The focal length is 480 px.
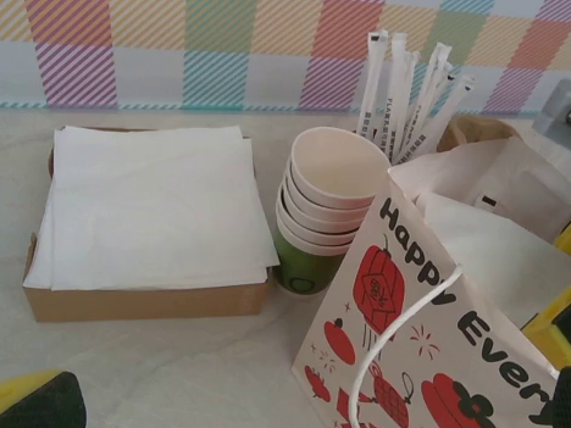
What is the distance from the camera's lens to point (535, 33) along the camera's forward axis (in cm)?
74.4

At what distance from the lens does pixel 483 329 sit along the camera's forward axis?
222mm

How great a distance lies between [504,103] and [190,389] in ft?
2.408

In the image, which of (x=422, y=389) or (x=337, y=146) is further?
(x=337, y=146)

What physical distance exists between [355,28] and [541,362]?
567 millimetres

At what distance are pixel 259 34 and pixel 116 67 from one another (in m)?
0.191

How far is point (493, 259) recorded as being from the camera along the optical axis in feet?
0.835

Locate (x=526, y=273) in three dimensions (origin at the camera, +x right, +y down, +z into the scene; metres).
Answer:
(0.132, 0.033, 0.254)

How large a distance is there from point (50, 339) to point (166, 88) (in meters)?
0.374

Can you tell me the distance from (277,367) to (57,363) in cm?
19.2

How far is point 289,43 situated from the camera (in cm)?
66.0

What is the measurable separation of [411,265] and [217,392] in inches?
9.88

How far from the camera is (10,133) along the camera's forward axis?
588 millimetres

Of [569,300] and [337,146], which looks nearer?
[569,300]

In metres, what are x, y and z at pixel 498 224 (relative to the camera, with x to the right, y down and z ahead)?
(0.120, 0.006, 0.263)

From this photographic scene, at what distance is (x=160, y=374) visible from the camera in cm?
43.0

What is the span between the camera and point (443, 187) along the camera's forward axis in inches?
11.37

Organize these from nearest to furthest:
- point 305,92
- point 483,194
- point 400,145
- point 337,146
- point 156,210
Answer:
1. point 483,194
2. point 337,146
3. point 156,210
4. point 400,145
5. point 305,92

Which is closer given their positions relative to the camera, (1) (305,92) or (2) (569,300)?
(2) (569,300)

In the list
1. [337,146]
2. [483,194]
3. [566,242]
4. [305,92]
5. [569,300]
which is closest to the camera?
[569,300]

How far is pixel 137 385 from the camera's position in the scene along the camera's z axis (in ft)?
1.382

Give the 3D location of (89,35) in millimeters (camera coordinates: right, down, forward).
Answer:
(-237, -217, 593)

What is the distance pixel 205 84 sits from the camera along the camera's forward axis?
68.1 cm
